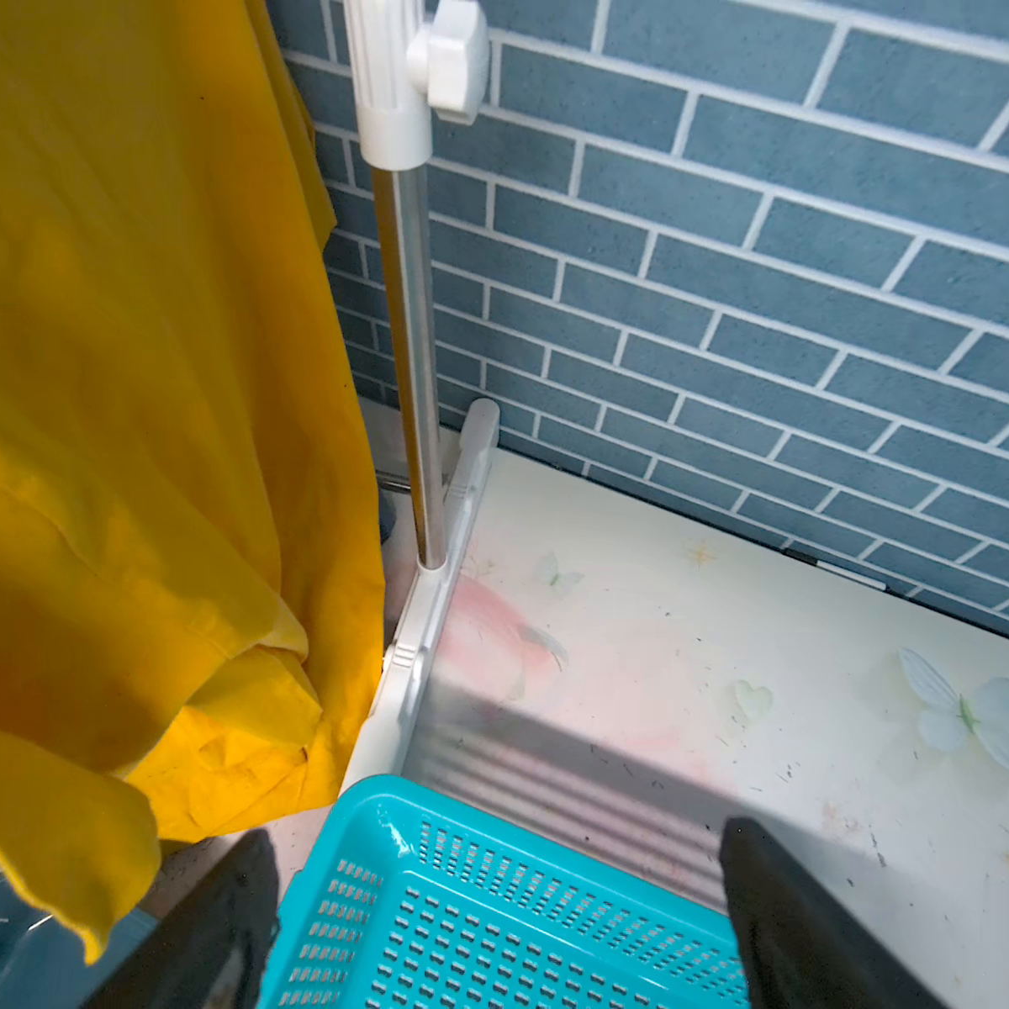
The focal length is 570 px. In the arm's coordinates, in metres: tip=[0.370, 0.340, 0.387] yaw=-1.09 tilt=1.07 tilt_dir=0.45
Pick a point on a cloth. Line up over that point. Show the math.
Cloth: at (27, 569)
Where the gripper would land: (461, 923)
Offset right in the image ≈ -0.125 m
Offset up in the image ≈ 0.064 m
Image right, in the arm's axes = (cos(yaw), sin(yaw)) = (cos(-1.09), sin(-1.09)) = (0.462, -0.887)
Image up, in the arm's axes = (-sin(yaw), cos(yaw)) = (0.887, 0.462)
Move = offset right · image right + offset up · image up = -0.125 · (0.462, -0.887) + 0.064 · (0.887, 0.462) = (-0.001, 0.140) m
New position = tip + move = (0.370, 0.340) + (-0.001, 0.140) = (0.369, 0.480) m
Length of the move = √((-0.001)² + 0.140²) = 0.140 m
Already lined up (within 0.02 m)? 0.140 ≥ 0.02, so no
